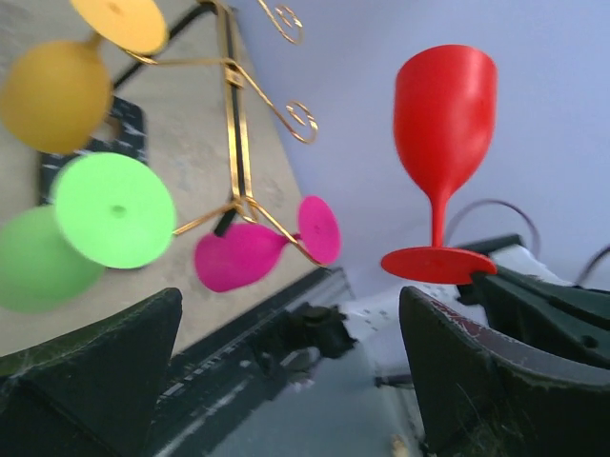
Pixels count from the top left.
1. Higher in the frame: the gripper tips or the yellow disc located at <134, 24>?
the yellow disc located at <134, 24>
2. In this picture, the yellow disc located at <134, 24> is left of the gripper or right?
left
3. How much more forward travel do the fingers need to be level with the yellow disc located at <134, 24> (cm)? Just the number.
22.4
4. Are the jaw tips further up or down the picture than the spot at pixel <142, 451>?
up
